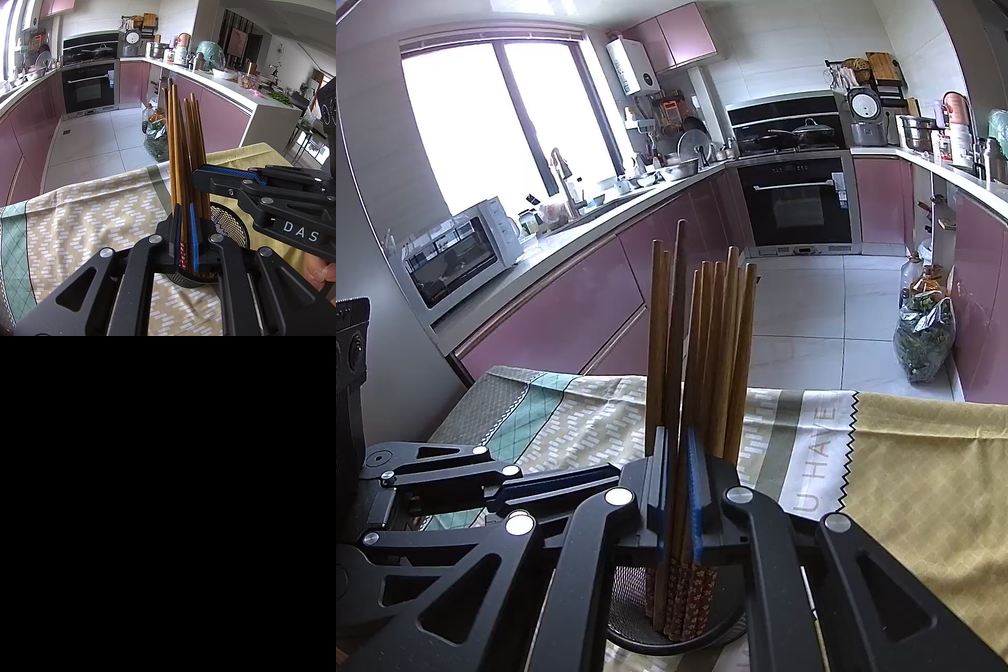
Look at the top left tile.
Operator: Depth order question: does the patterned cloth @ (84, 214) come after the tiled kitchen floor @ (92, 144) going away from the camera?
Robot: No
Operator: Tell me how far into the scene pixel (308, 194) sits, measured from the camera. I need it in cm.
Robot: 7.0cm
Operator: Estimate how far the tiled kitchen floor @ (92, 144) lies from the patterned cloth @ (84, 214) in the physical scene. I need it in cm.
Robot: 153.9cm
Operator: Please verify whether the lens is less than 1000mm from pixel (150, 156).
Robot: No
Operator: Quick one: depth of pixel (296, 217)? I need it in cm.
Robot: 5.6cm
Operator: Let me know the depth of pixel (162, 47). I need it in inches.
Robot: 61.9in
